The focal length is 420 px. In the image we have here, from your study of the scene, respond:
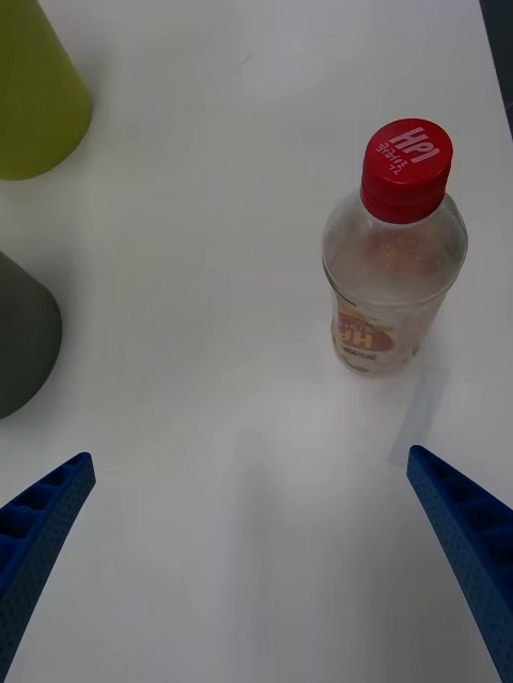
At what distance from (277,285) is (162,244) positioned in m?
0.125

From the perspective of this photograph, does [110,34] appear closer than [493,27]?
No

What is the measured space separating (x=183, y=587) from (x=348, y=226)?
0.949ft

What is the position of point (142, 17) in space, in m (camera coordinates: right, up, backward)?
(-0.140, 0.408, -0.519)

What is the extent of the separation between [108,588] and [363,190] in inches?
13.51

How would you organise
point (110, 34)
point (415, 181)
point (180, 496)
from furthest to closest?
point (110, 34) → point (180, 496) → point (415, 181)

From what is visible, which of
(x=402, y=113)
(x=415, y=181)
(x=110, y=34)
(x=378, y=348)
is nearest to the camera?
(x=415, y=181)

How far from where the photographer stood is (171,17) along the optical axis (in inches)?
20.02

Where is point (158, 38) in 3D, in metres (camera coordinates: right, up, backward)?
(-0.116, 0.368, -0.502)

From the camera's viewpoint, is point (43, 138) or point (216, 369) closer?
point (216, 369)

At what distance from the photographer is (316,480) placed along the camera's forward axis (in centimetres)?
32.1

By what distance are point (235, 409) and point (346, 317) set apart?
14.9 centimetres

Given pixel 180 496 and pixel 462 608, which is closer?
pixel 462 608

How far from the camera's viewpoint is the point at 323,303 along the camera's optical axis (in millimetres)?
361

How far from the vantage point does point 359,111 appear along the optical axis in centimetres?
41.0

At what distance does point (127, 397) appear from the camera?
0.373 m

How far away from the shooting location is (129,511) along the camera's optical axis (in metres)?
0.344

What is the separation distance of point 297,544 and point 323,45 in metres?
0.490

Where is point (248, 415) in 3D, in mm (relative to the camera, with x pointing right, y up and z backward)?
(-5, -59, -346)

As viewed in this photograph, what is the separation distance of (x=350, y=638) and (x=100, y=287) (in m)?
0.362

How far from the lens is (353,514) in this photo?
0.309 meters

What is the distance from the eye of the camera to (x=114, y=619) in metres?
0.323

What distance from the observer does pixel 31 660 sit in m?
0.327
